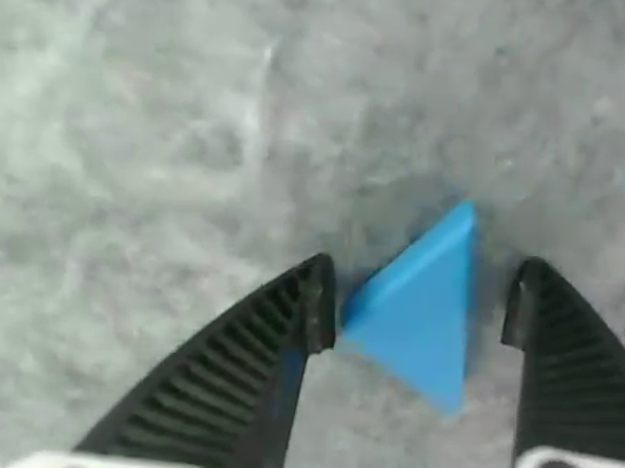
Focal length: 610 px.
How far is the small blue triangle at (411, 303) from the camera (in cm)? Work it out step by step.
Actual size ≈ 2.3 cm
Edge pixels: (351, 298), (469, 308)
Size in the image = √((469 − 351)² + (308 − 298)²) = 118 px
Depth = focal length × actual size / size in the image = 610 × 2.3 / 118 = 11.9 cm
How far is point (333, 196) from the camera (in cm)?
11.3
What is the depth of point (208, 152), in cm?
10.9
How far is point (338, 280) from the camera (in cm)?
12.2
